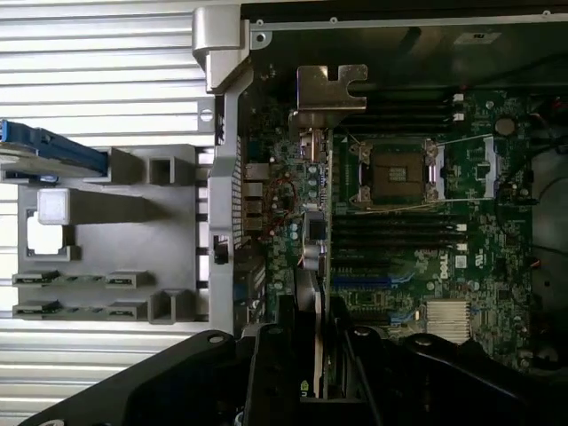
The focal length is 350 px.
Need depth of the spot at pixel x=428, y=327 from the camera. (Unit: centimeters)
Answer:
Approximately 36.9 cm.
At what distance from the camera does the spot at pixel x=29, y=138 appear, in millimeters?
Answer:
Approximately 266 mm.
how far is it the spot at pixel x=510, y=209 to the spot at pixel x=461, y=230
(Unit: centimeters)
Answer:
Approximately 6.5 cm.
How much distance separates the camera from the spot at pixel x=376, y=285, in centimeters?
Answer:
Approximately 37.6 cm.
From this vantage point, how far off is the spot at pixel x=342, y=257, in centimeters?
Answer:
Approximately 38.0 cm.
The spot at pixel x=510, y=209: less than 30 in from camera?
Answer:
Yep.
